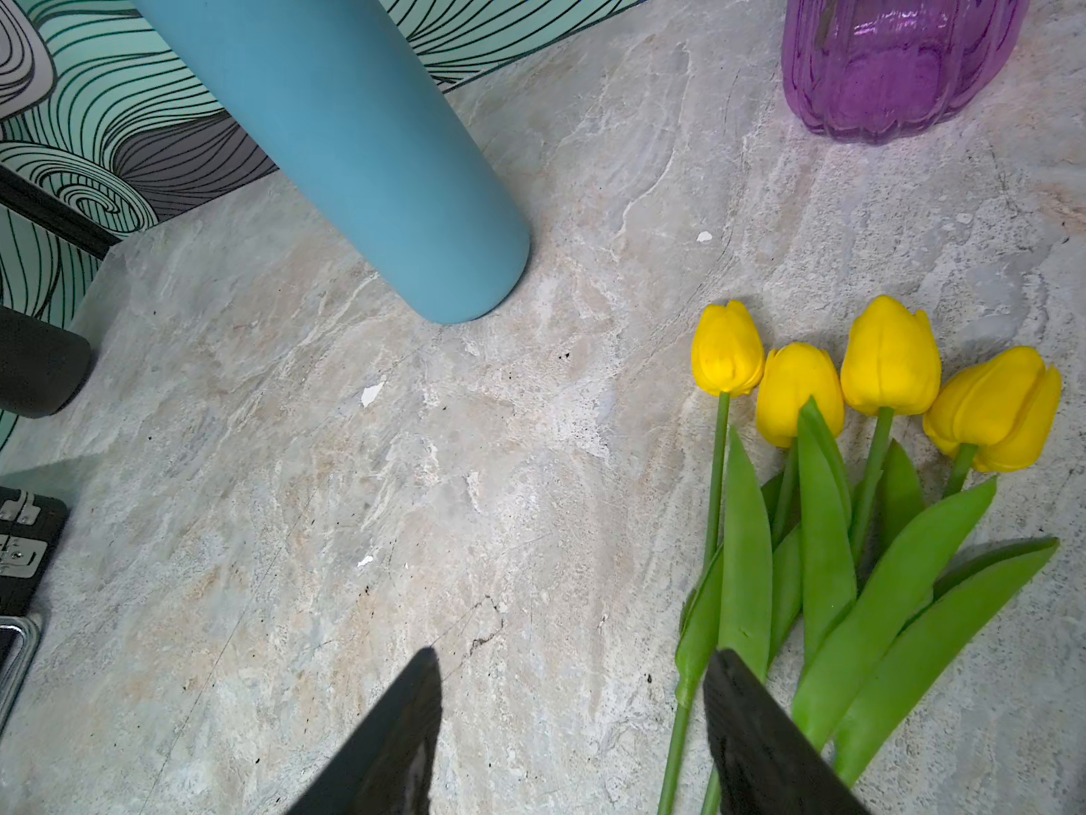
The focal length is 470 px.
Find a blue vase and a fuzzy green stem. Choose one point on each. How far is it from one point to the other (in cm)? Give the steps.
Blue vase: pixel (313, 70), depth ~ 20.6 cm
Fuzzy green stem: pixel (880, 445), depth ~ 19.0 cm
Gap across the image ~ 28.6 cm
Depth gap = 20.6 - 19.0 = 1.6 cm
Straight-line distance = sqrt(gap across the image**2 + depth gap**2) = sqrt(28.6**2 + 1.6**2) = 28.6 cm
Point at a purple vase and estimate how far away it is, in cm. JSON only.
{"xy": [884, 64], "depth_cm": 22.8}
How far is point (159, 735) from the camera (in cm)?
29.7
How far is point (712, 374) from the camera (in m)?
0.22
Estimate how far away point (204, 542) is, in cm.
35.2
